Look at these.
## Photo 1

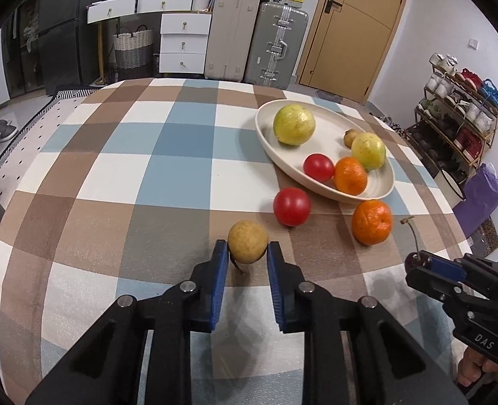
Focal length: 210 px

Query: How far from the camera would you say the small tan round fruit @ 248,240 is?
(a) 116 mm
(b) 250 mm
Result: (a)
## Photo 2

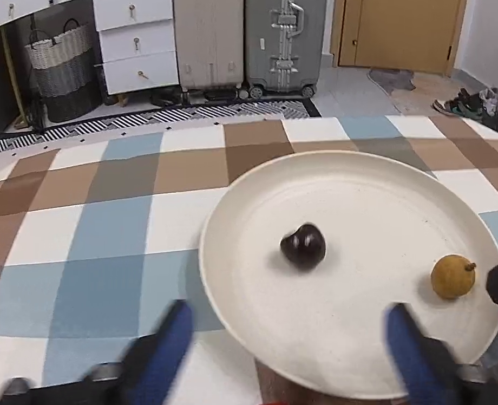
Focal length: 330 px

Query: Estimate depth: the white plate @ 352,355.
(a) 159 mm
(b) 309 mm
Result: (a)
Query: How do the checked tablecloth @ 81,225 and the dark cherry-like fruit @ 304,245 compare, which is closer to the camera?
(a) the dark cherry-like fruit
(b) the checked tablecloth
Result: (a)
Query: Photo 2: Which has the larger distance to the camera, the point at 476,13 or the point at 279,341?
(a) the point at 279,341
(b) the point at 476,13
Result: (b)
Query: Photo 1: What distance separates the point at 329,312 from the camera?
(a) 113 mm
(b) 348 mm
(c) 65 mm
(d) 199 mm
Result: (c)
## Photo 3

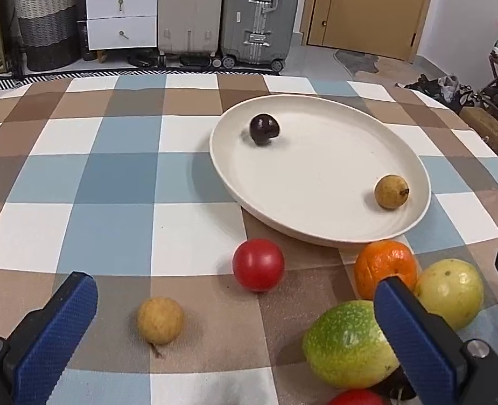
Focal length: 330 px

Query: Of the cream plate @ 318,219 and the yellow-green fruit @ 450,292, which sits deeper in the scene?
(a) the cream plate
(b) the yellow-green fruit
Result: (a)
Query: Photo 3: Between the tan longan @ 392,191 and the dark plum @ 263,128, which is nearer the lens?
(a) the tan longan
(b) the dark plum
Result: (a)
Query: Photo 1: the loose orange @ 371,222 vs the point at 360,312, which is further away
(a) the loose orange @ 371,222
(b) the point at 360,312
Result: (a)
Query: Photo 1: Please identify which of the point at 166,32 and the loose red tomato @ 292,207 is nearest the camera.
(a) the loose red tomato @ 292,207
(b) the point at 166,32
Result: (a)
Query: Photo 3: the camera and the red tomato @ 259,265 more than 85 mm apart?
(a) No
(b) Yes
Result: (b)
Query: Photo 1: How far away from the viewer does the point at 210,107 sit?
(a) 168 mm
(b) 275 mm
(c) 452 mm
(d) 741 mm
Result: (b)
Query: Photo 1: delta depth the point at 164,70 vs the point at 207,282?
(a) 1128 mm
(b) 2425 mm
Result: (a)
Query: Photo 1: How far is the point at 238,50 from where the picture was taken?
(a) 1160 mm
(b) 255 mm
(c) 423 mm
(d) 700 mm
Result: (a)
